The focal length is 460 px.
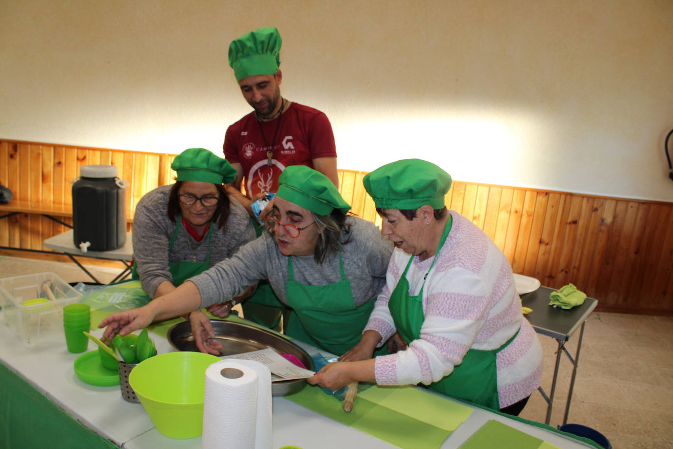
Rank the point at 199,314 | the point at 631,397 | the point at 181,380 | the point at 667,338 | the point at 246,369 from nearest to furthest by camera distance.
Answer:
1. the point at 246,369
2. the point at 181,380
3. the point at 199,314
4. the point at 631,397
5. the point at 667,338

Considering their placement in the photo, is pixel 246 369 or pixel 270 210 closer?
pixel 246 369

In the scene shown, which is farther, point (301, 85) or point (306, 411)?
point (301, 85)

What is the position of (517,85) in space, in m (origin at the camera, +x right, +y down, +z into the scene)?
(1.76, -1.36, 4.49)

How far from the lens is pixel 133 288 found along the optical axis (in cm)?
216

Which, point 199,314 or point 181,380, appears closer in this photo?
point 181,380

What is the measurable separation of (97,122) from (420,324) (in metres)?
4.54

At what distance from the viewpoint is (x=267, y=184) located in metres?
2.54

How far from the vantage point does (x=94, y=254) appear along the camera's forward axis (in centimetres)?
341

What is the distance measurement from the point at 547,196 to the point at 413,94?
169 cm

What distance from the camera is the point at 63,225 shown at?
5.01 metres

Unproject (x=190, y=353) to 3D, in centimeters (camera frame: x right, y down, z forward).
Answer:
(-44, 38, 138)

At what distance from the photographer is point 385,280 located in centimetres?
201

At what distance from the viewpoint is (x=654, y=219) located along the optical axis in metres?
4.62

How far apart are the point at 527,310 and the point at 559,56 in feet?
10.1

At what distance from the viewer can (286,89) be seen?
4.76 m

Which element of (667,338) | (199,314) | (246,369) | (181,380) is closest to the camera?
(246,369)

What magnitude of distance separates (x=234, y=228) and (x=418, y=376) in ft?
4.01

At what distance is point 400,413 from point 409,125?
3691 millimetres

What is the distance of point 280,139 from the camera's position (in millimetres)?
2461

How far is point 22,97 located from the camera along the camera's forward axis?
15.7 feet

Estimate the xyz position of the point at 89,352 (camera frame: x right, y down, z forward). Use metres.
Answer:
(-0.82, 0.42, 1.53)

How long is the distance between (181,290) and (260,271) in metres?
0.32
